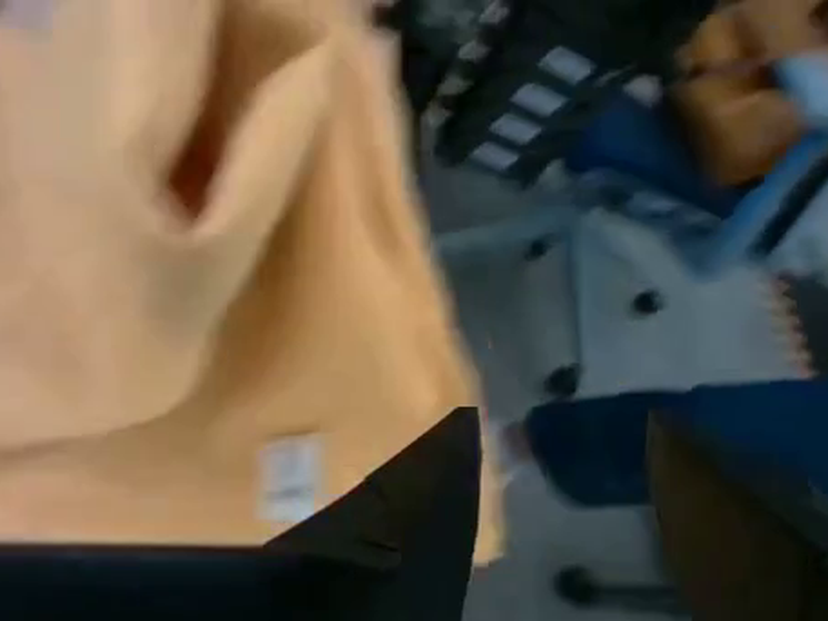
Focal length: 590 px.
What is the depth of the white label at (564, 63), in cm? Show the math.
Actual size ~ 4.5 cm
Edge pixels: (546, 54), (586, 75)
Size in pixels = sqrt((586 - 546)**2 + (75 - 54)**2) = 45 px
Distance from the camera = focal length * actual size / size in pixels = 590 * 4.5 / 45 = 59.0 cm
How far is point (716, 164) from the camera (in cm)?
89.8
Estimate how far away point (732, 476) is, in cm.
7.5
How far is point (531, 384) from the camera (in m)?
1.267
